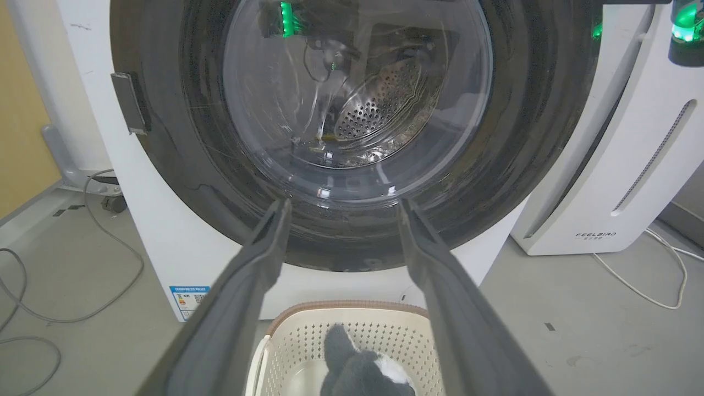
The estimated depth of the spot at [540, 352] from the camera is 22 inches.
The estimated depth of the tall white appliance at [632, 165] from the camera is 24 inches.
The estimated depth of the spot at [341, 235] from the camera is 15 inches.
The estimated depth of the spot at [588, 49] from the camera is 10 inches.
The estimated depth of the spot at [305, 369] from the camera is 19 inches.
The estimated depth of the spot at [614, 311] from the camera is 26 inches.
